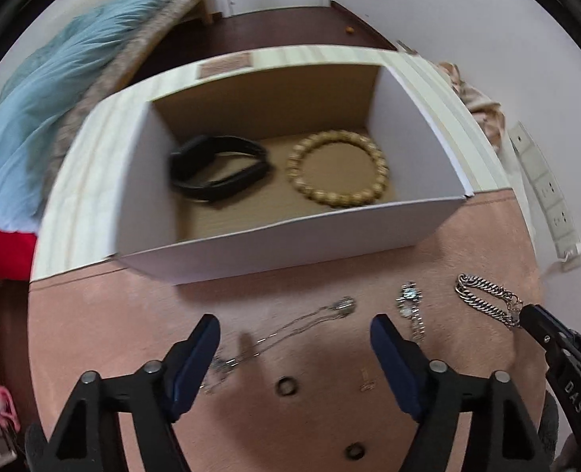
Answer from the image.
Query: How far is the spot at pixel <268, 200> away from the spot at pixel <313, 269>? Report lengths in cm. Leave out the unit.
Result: 6.0
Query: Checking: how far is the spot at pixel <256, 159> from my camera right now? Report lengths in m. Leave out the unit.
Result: 0.189
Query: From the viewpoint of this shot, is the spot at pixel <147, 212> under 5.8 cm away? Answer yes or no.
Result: no
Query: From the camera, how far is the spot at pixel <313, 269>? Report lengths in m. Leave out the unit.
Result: 0.157
